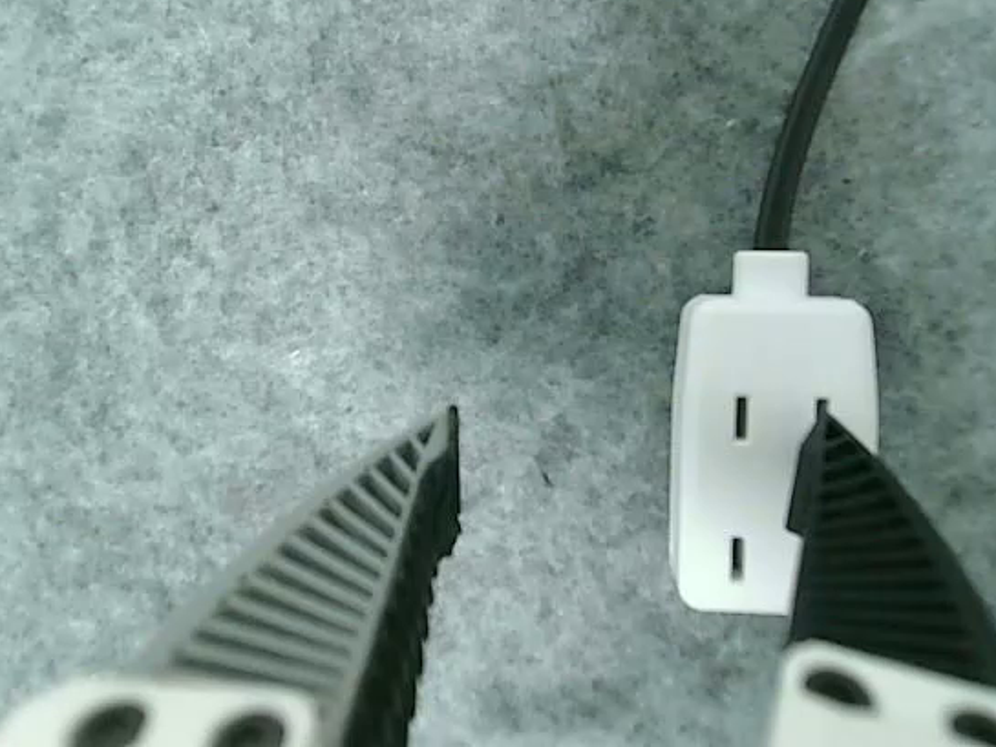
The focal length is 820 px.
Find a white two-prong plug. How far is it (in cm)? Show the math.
Position in the image: (770, 349)
Endpoints: (773, 252), (773, 612)
Span in pixels = 612 - 252 = 360 px
Physical span ≈ 5.5 cm
Distance from the camera = focal length * physical span / span in pixels = 820 * 5.5 / 360 = 12.5 cm
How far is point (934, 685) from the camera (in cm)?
7.3
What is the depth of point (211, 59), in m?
0.15
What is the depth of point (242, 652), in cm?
7.7
